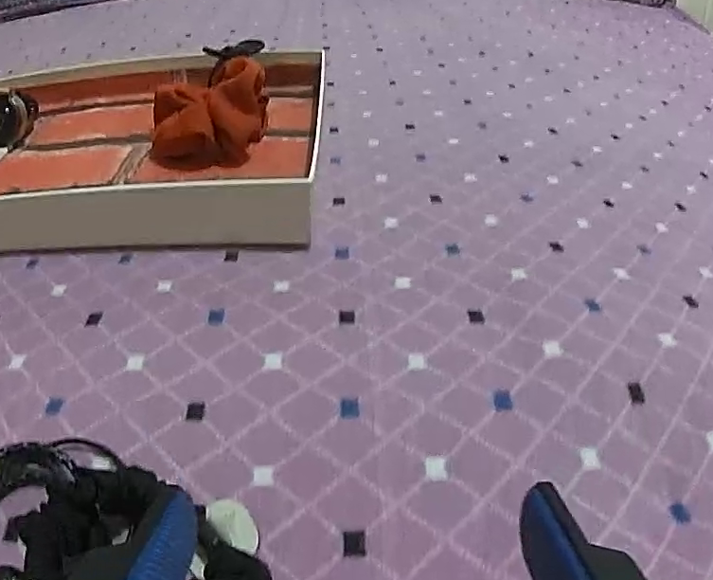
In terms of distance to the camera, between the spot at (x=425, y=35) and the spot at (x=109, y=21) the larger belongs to the spot at (x=109, y=21).
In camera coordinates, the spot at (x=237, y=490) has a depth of 167mm.
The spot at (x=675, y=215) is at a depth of 315mm.
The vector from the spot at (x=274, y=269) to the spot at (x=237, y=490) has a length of 119mm.
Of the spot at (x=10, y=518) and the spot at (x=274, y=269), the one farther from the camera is the spot at (x=274, y=269).
